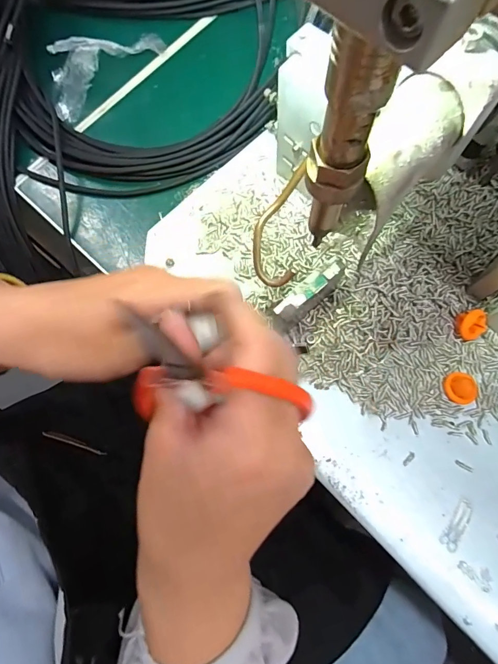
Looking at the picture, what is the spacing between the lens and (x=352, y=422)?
9.40 inches

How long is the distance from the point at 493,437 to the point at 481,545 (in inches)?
2.48

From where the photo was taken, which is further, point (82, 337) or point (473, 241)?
point (473, 241)

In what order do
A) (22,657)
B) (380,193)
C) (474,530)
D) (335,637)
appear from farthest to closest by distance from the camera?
(335,637) → (474,530) → (22,657) → (380,193)

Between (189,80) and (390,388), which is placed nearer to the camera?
(390,388)

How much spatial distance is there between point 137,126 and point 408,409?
12.71 inches

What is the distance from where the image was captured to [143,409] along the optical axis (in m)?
0.159

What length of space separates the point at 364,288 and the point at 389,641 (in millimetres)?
398

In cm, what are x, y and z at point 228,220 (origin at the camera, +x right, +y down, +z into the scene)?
(-1.4, -8.0, 27.8)

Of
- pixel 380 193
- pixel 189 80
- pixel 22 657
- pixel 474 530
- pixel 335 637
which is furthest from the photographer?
pixel 335 637

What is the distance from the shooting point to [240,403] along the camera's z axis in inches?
5.19

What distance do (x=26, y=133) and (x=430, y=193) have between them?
1.036 ft

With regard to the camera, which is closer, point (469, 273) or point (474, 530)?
point (474, 530)

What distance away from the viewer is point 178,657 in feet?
0.530

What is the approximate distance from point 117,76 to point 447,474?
0.390m

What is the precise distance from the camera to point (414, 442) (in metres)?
0.233

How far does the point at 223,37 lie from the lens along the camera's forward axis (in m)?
0.351

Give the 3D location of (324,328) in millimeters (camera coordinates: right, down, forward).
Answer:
(49, -2, 248)

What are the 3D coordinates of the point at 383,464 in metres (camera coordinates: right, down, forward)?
(0.083, 0.082, 0.231)

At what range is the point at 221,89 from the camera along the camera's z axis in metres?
0.360

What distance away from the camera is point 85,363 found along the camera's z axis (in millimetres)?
176

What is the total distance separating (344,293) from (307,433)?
0.310ft

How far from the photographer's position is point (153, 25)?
13.72 inches
